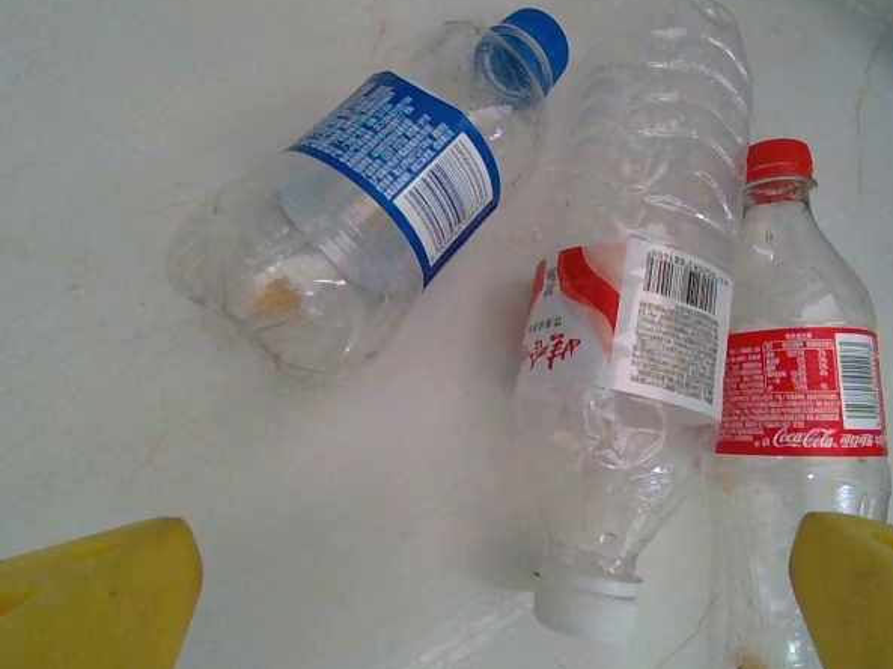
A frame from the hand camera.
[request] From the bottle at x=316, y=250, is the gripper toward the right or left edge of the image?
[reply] Right
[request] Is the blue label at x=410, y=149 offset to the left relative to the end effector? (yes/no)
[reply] Yes
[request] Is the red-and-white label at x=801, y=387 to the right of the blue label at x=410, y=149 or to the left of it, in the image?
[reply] Right
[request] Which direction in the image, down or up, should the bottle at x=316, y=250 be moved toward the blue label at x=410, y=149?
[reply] Up
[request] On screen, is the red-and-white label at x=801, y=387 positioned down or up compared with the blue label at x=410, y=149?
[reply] Down
